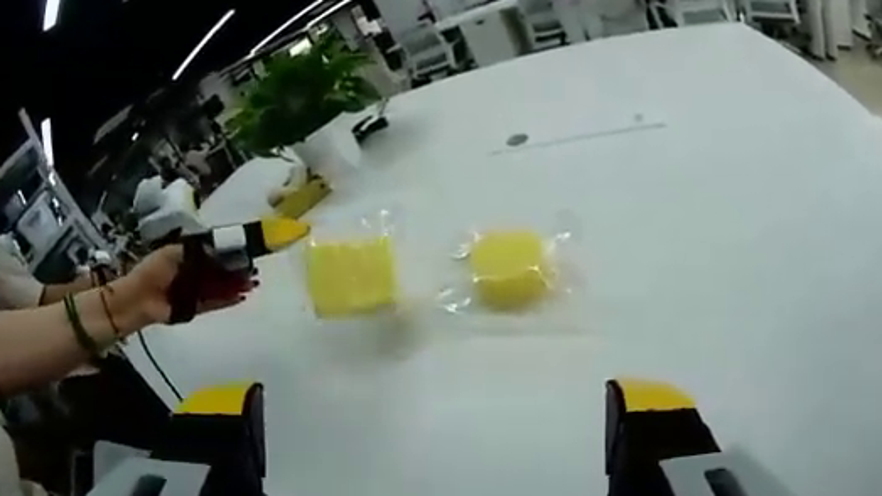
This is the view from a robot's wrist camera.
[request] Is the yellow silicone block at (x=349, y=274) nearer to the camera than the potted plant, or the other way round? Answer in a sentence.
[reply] The nearer one is the yellow silicone block.
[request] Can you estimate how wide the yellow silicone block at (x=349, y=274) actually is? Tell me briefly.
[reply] Something like 0.086 metres.
